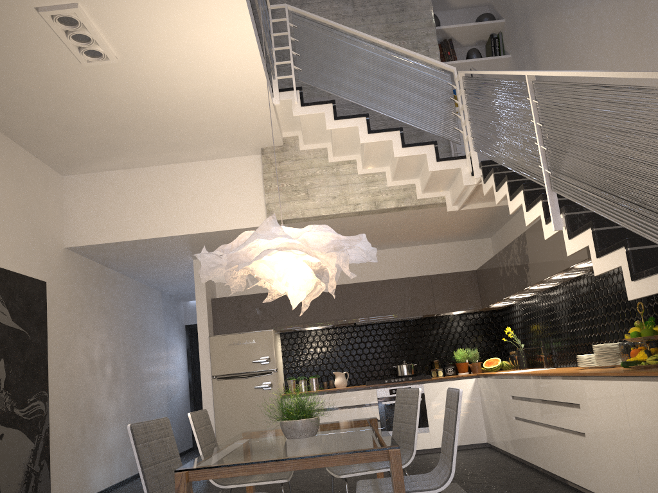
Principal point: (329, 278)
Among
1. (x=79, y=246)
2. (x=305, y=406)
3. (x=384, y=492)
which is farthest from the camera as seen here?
(x=79, y=246)

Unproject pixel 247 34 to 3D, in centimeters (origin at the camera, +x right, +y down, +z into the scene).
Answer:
(-60, -177, 413)

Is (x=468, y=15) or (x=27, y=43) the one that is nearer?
(x=27, y=43)

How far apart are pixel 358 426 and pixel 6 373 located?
3153 mm

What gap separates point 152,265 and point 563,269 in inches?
200

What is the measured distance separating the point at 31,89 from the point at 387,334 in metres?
5.09

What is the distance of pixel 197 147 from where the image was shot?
19.6 ft

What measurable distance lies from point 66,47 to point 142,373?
5.18 metres

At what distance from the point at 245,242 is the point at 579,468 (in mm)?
3010

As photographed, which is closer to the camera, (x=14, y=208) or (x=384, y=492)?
(x=384, y=492)

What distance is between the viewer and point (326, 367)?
775 cm

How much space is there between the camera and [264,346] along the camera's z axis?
23.4ft

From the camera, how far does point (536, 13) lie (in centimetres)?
560

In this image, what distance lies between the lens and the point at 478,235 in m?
7.79

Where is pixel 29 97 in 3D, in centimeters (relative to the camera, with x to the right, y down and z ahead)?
(-245, -148, 465)

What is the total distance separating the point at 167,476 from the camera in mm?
3052

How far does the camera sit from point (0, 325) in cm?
480

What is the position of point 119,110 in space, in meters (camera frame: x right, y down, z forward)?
(-1.85, -1.48, 5.03)

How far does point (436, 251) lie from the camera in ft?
26.2

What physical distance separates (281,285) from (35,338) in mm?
3244

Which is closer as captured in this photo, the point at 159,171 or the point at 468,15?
the point at 159,171

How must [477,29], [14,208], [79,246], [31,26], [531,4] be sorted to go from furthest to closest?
1. [477,29]
2. [79,246]
3. [531,4]
4. [14,208]
5. [31,26]

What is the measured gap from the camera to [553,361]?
6091 millimetres
